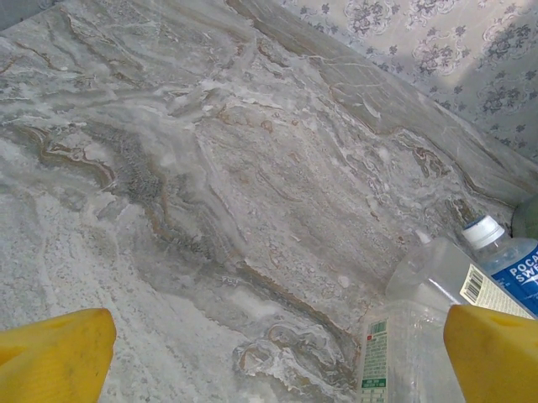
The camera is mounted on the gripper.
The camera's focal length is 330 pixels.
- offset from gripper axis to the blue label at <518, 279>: 20.8cm right / 10.9cm down
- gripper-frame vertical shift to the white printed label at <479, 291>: 9.2cm down
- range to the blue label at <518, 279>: 28.1cm
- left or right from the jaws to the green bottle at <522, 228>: right
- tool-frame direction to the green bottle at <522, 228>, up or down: down
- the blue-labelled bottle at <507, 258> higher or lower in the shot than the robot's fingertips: higher
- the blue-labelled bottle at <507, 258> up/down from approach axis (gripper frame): 9.9cm down
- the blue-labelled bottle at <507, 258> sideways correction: 20.5cm right
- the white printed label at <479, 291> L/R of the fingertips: right
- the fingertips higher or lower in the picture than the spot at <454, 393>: higher
